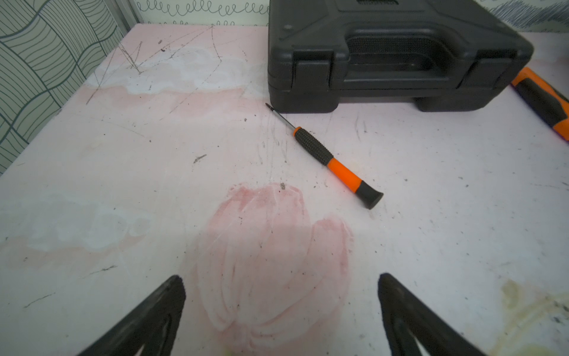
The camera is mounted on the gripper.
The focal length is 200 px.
(1) Can you tell how far the point at (98, 184) is from the camera?
(A) 0.172 meters (B) 0.119 meters
Solution: A
(2) What's the as-the-crow-flies distance from the point at (98, 184) to the point at (58, 284)?
(A) 0.073 meters (B) 0.035 meters
Solution: A
(3) is the point at (59, 36) nearer to camera compared to the point at (420, 306)
(A) Yes (B) No
Solution: B
(4) Estimate the distance from the camera to the point at (455, 95).
(A) 0.119 meters (B) 0.192 meters
Solution: B
(5) Give the depth of the point at (283, 149) relative to the camera.
(A) 0.190 meters (B) 0.673 meters (C) 1.264 meters (D) 0.358 meters
Solution: A
